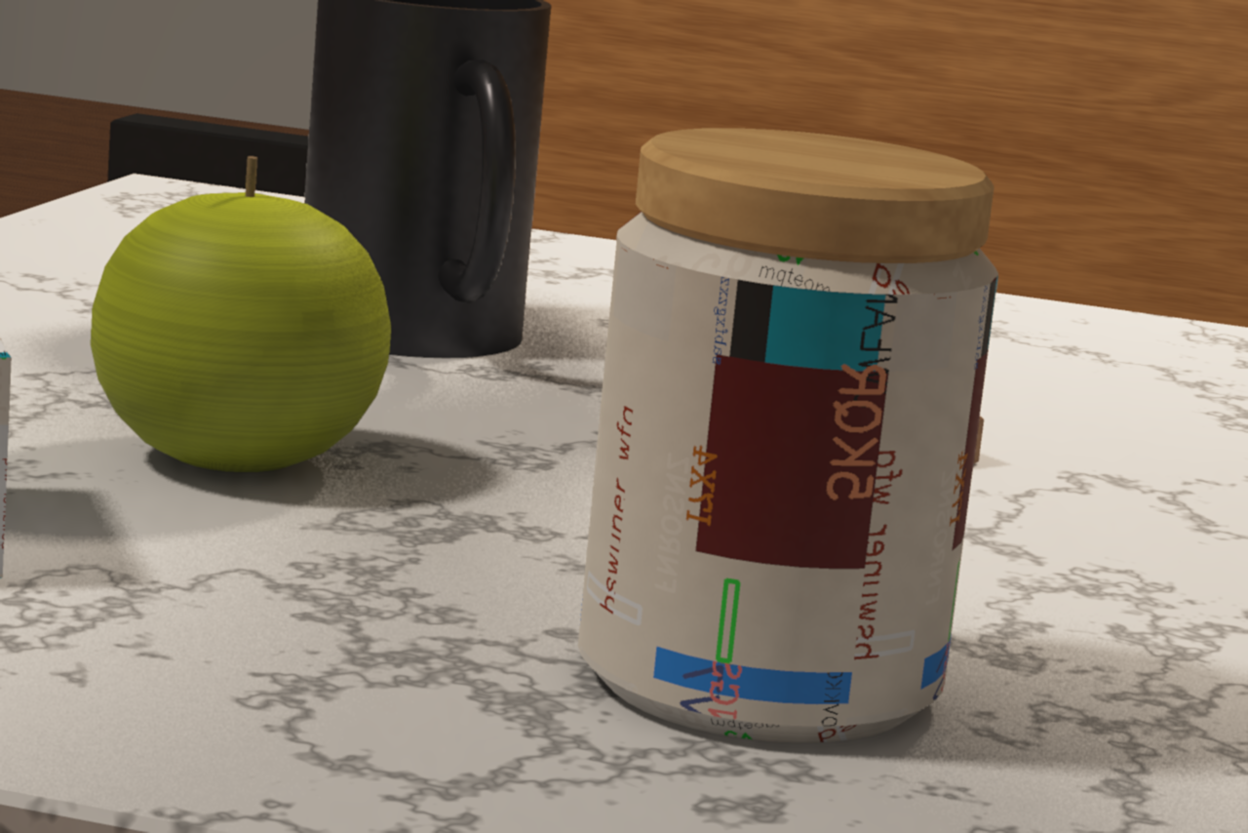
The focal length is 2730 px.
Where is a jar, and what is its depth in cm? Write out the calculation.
Location: (788, 432)
Endpoints: (759, 739), (819, 133)
Size in pixels = sqrt((819 - 759)**2 + (739 - 133)**2) = 609 px
Real size ~ 13.1 cm
Depth = focal length * real size / size in pixels = 2730 * 13.1 / 609 = 58.7 cm
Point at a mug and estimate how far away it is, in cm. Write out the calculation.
Location: (433, 159)
Endpoints: (306, 167), (536, 182)
Size in pixels = sqrt((536 - 306)**2 + (182 - 167)**2) = 230 px
Real size ~ 7.3 cm
Depth = focal length * real size / size in pixels = 2730 * 7.3 / 230 = 86.6 cm
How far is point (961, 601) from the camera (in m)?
0.67
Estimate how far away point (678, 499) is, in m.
0.55
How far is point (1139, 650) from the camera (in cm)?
64.2
